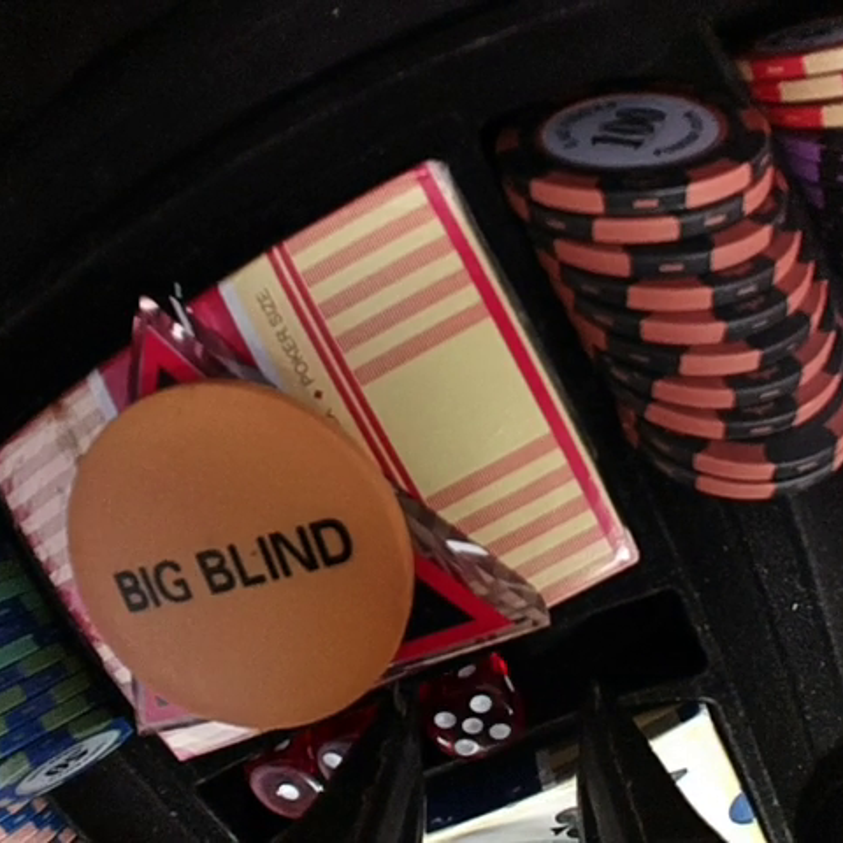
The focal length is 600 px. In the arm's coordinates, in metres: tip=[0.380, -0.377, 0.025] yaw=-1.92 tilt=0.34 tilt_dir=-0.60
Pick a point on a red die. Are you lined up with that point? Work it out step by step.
Red die: pixel (475, 712)
Going straight down, the gripper lands at: (500, 715)
Gap right in the image ≈ -0.005 m
Gap up in the image ≈ 0.001 m
Image right, in the arm's axes = (cos(yaw), sin(yaw)) = (cos(-1.92), sin(-1.92)) = (-0.342, -0.940)
Image up, in the arm's axes = (-sin(yaw), cos(yaw)) = (0.940, -0.342)
Move = gap right × image right + gap up × image up = -0.005 × (-0.342, -0.940) + 0.001 × (0.940, -0.342) = (0.003, 0.004) m
New position = tip + move = (0.380, -0.377) + (0.003, 0.004) = (0.383, -0.373) m
Length of the move = √(0.003² + 0.004²) = 0.005 m
Lined up (within 0.02 m)? 0.005 < 0.02, so yes
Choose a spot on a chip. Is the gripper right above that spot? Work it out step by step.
Chip: pixel (631, 153)
Going straight down, the gripper lands at: (500, 715)
Gap right in the image ≈ 0.016 m
Gap up in the image ≈ 0.087 m
Image right, in the arm's axes = (cos(yaw), sin(yaw)) = (cos(-1.92), sin(-1.92)) = (-0.342, -0.940)
Image up, in the arm's axes = (-sin(yaw), cos(yaw)) = (0.940, -0.342)
Move = gap right × image right + gap up × image up = 0.016 × (-0.342, -0.940) + 0.087 × (0.940, -0.342) = (0.076, -0.045) m
New position = tip + move = (0.380, -0.377) + (0.076, -0.045) = (0.456, -0.422) m
Length of the move = √(0.076² + (-0.045)²) = 0.088 m
Lined up (within 0.02 m)? 0.088 ≥ 0.02, so no
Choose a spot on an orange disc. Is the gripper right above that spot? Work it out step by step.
Orange disc: pixel (241, 540)
Going straight down, the gripper lands at: (500, 715)
Gap right in the image ≈ -0.032 m
Gap up in the image ≈ 0.039 m
Image right, in the arm's axes = (cos(yaw), sin(yaw)) = (cos(-1.92), sin(-1.92)) = (-0.342, -0.940)
Image up, in the arm's axes = (-sin(yaw), cos(yaw)) = (0.940, -0.342)
Move = gap right × image right + gap up × image up = -0.032 × (-0.342, -0.940) + 0.039 × (0.940, -0.342) = (0.048, 0.017) m
New position = tip + move = (0.380, -0.377) + (0.048, 0.017) = (0.428, -0.360) m
Length of the move = √(0.048² + 0.017²) = 0.051 m
Lined up (within 0.02 m)? 0.051 ≥ 0.02, so no
